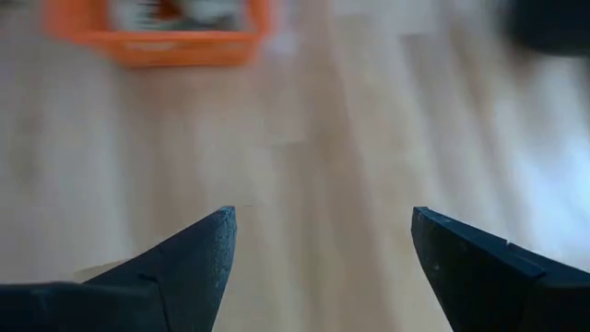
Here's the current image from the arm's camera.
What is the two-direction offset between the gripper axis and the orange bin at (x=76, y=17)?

left 5.2 inches, up 3.0 inches

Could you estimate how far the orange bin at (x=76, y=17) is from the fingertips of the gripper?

6.8 inches

